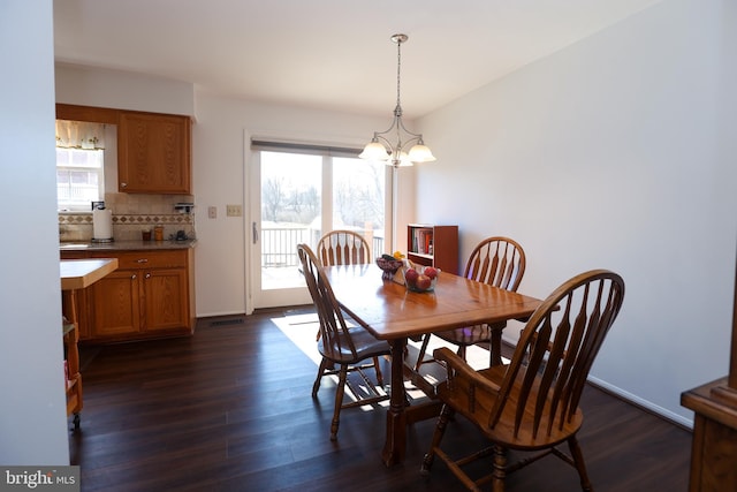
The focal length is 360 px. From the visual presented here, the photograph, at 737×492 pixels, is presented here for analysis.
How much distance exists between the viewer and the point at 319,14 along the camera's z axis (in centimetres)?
220

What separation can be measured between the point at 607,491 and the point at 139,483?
6.43ft

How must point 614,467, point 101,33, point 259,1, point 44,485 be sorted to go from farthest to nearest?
point 101,33
point 259,1
point 614,467
point 44,485

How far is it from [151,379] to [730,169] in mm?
3557

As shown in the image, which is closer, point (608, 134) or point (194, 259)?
point (608, 134)

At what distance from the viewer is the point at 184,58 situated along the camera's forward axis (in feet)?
9.24

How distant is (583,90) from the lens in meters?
2.45

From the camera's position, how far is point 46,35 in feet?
2.71

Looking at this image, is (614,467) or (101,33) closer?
(614,467)

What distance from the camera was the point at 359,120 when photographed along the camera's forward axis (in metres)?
4.29

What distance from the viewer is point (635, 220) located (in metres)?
2.16

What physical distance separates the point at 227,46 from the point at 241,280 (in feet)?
7.52

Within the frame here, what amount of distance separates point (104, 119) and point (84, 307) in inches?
63.7

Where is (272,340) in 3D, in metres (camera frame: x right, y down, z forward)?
(-0.85, 0.83, 3.14)

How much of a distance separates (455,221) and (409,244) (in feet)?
1.94

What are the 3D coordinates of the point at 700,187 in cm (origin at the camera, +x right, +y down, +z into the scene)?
(174, -31, 186)

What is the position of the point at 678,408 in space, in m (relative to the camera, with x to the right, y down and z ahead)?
(1.71, 0.90, 1.96)

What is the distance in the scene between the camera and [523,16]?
2.20m

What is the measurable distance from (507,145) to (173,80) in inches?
121

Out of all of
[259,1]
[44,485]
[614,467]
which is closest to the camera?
[44,485]

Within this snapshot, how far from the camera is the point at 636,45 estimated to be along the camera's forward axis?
6.98 feet

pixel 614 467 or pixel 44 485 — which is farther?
pixel 614 467

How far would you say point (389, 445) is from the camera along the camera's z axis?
1.62 m
